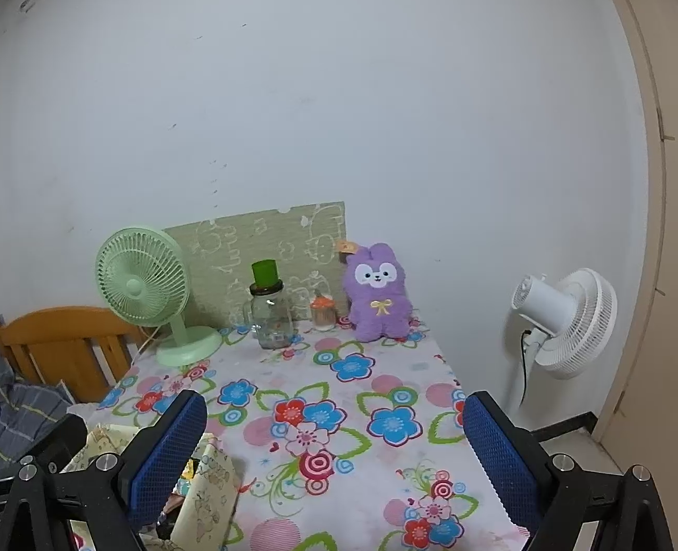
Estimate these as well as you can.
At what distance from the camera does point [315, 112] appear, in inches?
26.5 in.
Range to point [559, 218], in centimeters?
75.7 cm.
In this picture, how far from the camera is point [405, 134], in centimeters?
69.3 cm.
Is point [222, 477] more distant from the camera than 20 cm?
Yes.
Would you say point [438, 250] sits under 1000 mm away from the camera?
Yes.
